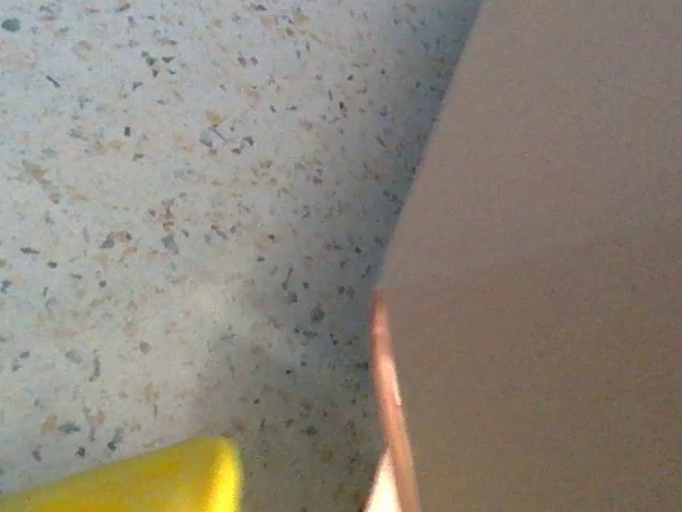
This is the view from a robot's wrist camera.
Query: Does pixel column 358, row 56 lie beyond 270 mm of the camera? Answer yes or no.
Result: No.
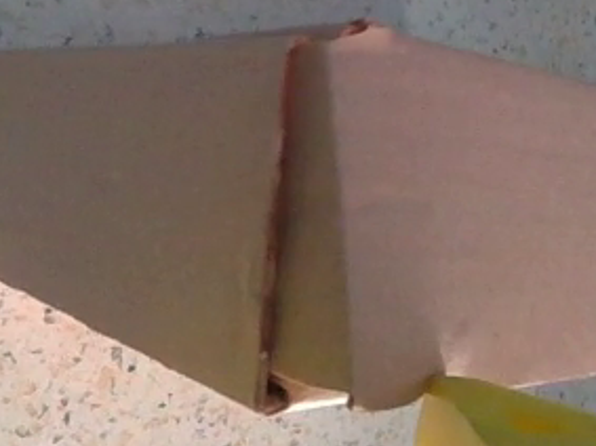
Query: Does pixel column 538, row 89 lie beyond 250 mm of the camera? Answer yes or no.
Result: No.
